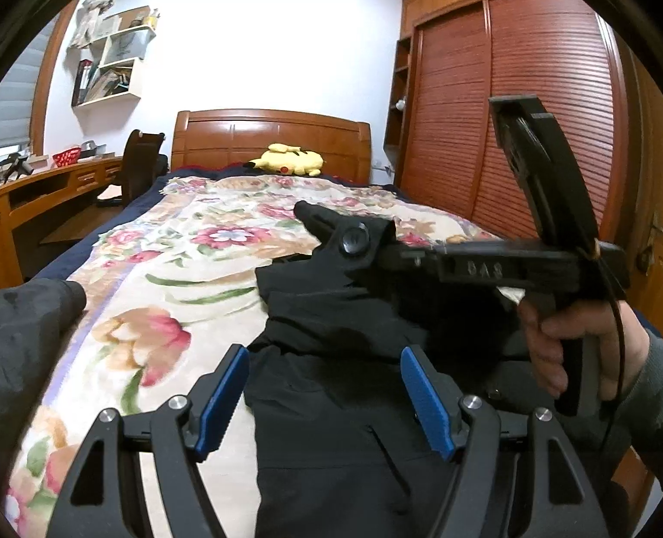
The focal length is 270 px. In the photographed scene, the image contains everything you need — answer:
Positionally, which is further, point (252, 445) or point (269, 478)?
point (252, 445)

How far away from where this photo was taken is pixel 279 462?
0.491 feet

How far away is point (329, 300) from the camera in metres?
0.37

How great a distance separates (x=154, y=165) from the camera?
1186 mm

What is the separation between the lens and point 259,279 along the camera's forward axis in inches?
16.18

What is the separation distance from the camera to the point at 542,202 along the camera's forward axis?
0.345 feet

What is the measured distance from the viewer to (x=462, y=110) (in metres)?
1.10

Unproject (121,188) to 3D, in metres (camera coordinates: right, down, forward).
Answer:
(-0.942, -0.375, 0.880)

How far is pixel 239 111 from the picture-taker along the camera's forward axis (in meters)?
1.56

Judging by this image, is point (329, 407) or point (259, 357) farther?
point (259, 357)

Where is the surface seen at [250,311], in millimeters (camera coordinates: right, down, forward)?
(-117, 61, 368)

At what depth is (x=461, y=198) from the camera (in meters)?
1.21

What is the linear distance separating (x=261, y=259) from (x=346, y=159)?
1.59m

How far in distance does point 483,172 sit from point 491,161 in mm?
77

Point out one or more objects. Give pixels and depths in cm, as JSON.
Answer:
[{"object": "yellow plush toy", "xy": [291, 160], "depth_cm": 156.7}, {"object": "floral blanket", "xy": [191, 260], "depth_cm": 48.9}, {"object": "black jacket", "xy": [329, 424], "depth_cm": 18.8}, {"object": "wooden headboard", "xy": [277, 140], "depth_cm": 167.8}, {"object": "louvred wooden wardrobe", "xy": [454, 122], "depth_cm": 118.6}]

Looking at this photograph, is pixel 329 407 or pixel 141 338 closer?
pixel 329 407

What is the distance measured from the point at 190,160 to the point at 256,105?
61.6 cm

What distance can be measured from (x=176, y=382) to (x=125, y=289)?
0.25 metres
